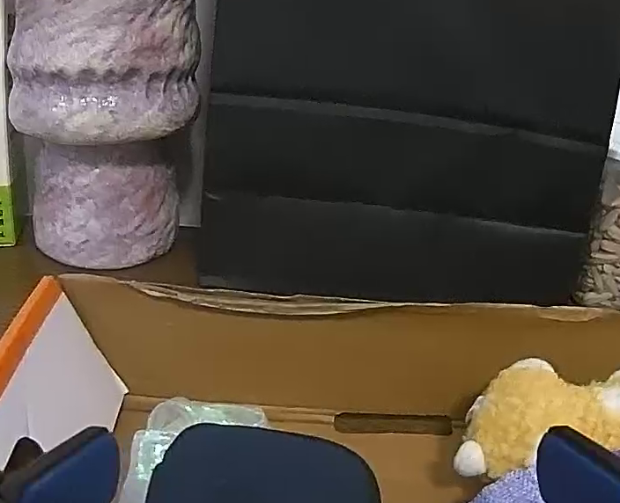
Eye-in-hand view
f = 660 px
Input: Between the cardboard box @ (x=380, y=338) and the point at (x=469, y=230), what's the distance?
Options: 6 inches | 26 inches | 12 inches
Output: 6 inches
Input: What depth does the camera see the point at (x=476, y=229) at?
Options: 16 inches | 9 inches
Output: 16 inches
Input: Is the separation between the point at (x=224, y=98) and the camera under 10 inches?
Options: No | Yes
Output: No
